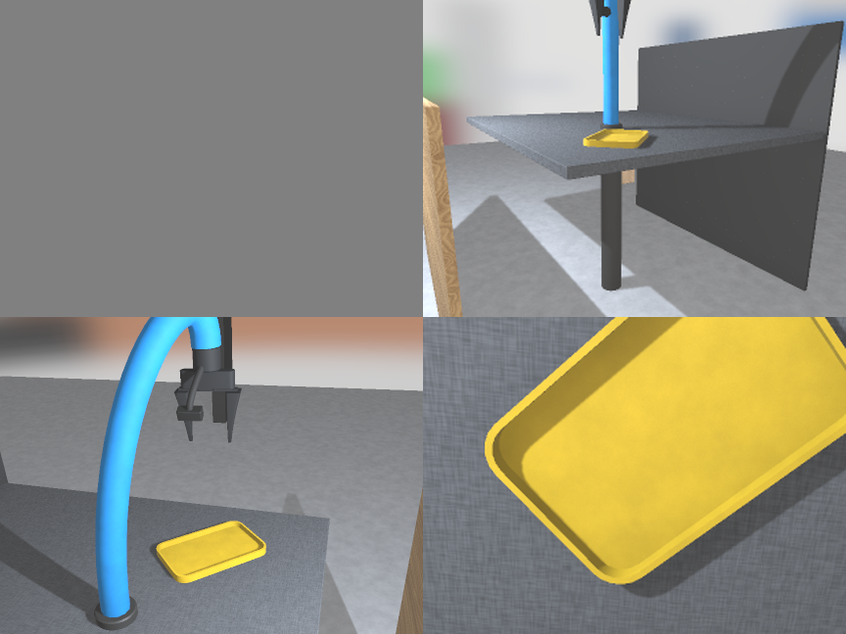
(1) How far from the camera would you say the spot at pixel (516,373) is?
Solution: About 39.5 cm
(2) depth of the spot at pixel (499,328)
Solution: About 38.5 cm
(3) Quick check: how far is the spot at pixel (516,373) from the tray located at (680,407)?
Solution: About 12.2 cm
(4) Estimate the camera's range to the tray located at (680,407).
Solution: About 38.8 cm
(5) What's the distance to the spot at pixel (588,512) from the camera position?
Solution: About 42.3 cm
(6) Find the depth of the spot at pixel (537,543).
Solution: About 44.0 cm
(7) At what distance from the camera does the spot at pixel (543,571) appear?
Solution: About 44.8 cm
